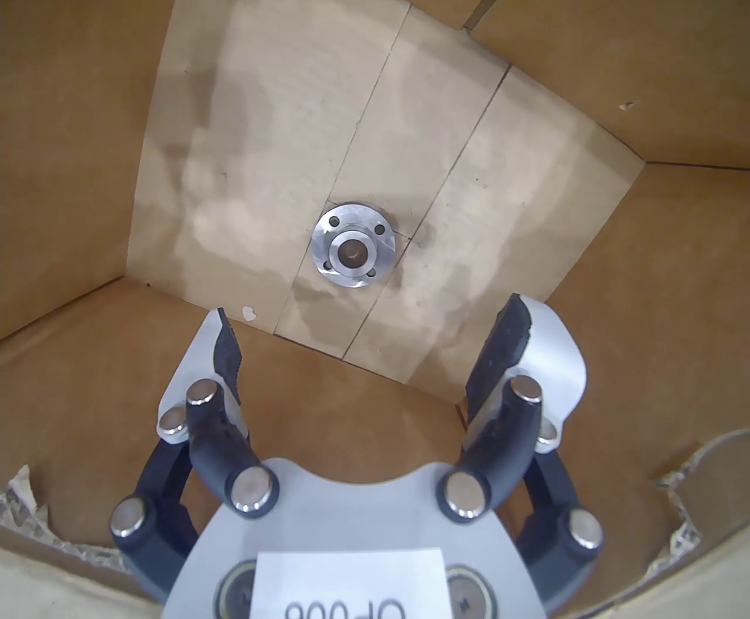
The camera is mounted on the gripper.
Prompt: will need to grip the metal flange located at (353, 254), how wide is it
Use centimeters. Tell me briefly.
Response: About 5.4 cm.

Prompt: Tell me the distance from the viewpoint to the metal flange located at (353, 254). Use centimeters. Tell me briefly.
Response: It's roughly 17.9 cm from the lens.

Prompt: Depth estimate for the box located at (88, 146), please. Use centimeters. Tell me briefly.
Response: About 12.5 cm.

